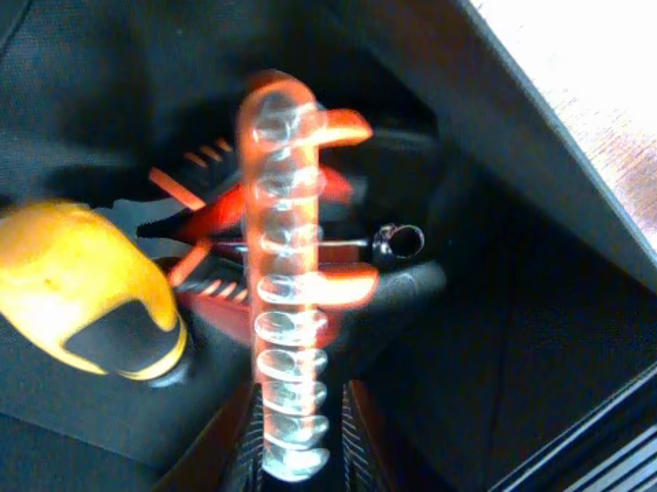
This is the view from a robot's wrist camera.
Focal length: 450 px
does the surface at column 444, row 306 sit closer to the lens than the surface at column 591, row 357 does No.
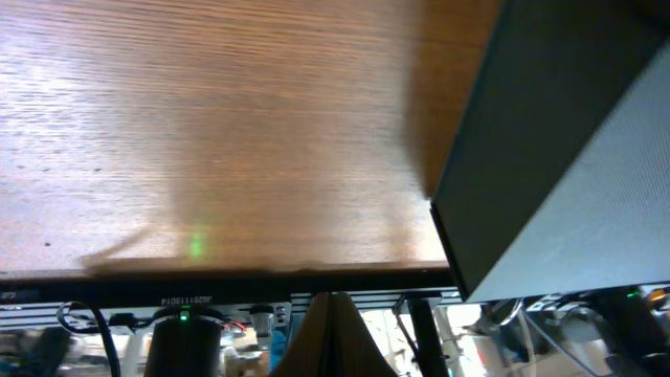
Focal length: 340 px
does the surface at column 459, row 282 sit closer to the lens than the surface at column 463, row 97 does No.
